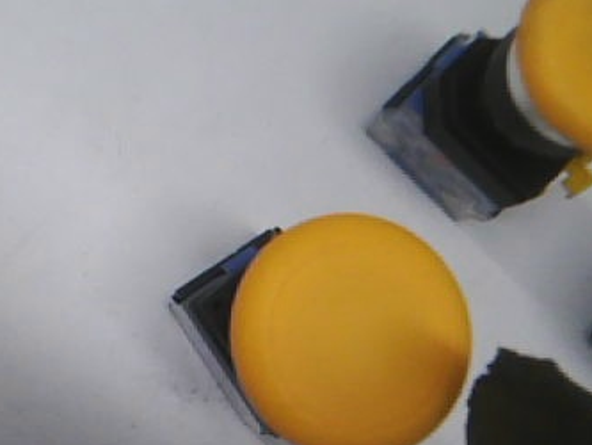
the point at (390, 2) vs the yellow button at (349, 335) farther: the point at (390, 2)
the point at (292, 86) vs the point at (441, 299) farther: the point at (292, 86)
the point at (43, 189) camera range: 20.0 cm
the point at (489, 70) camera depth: 18.0 cm
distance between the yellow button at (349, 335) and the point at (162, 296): 7.8 cm
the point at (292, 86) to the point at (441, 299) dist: 9.4 cm
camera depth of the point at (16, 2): 20.5 cm
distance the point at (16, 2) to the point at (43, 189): 4.7 cm
